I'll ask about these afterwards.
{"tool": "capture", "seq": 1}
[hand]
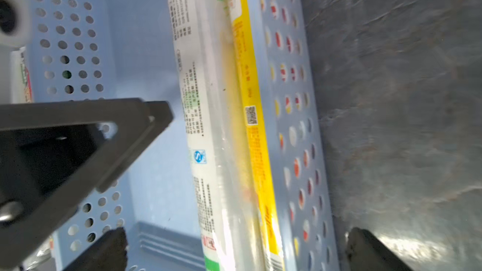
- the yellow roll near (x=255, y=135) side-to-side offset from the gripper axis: Right by 1.2 cm.
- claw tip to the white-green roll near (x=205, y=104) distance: 8.4 cm.
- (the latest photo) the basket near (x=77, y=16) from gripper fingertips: 28.6 cm.
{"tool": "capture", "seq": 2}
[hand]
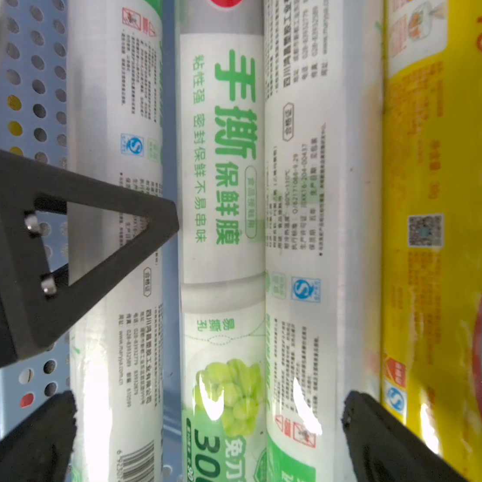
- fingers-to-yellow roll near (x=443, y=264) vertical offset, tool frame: Up by 3.9 cm.
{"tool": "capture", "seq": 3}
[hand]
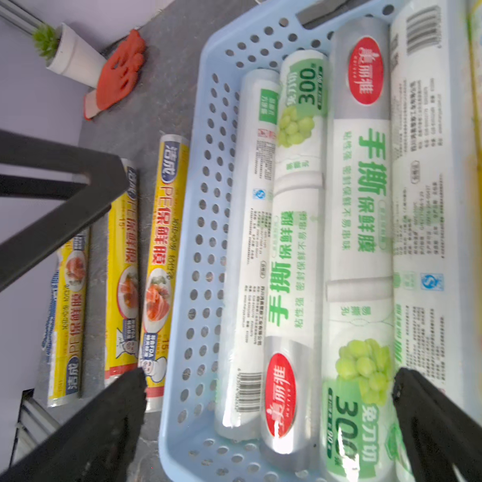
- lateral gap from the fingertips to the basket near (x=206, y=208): Left by 5.6 cm.
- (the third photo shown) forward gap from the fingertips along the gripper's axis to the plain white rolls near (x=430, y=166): 9.8 cm.
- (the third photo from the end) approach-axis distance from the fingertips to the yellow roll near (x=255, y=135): 6.1 cm.
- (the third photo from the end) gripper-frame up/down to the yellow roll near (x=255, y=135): Up by 0.8 cm.
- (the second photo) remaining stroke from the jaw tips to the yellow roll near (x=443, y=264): 2.3 cm.
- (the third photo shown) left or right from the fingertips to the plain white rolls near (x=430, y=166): Right.
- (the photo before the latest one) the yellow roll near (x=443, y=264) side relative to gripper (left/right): Right.
